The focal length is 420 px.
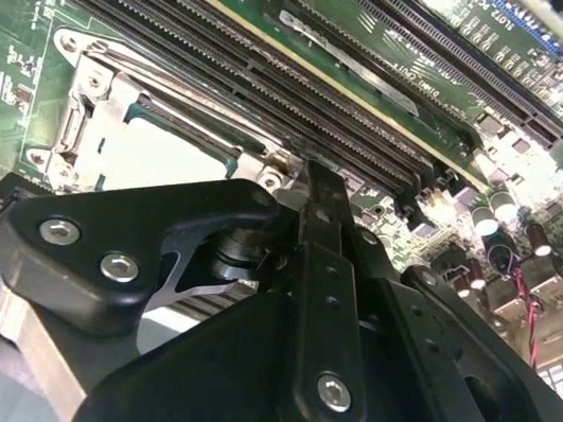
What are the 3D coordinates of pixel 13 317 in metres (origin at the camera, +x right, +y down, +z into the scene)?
(-0.046, 0.018, 0.072)

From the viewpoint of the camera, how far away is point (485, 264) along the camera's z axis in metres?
0.180

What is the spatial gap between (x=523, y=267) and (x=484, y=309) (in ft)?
0.083

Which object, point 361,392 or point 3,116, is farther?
point 3,116

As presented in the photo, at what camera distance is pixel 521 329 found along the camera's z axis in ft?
0.595

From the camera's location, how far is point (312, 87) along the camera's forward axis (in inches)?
5.47

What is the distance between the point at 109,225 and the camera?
7.9 centimetres

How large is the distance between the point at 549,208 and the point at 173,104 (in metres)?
0.147

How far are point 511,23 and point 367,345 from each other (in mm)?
101

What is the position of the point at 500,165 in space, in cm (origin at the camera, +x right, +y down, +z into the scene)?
(8.0, -1.6, 15.0)

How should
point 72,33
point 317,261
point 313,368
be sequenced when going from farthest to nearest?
point 72,33, point 317,261, point 313,368

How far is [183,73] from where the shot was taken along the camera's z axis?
0.458 feet

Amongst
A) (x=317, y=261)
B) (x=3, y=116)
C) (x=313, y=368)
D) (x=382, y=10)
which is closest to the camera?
(x=313, y=368)

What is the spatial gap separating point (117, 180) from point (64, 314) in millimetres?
106

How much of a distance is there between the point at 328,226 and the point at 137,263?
5.8cm

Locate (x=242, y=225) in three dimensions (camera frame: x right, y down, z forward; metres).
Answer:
(-0.010, 0.004, 0.107)

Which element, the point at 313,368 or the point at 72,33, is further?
the point at 72,33

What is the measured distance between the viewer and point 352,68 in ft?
0.430

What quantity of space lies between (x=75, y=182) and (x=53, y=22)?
0.062m

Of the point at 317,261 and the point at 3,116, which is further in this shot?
the point at 3,116

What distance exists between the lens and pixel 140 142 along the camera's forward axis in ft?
0.502

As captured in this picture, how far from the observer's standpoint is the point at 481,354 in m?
0.096

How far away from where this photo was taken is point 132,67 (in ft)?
0.458
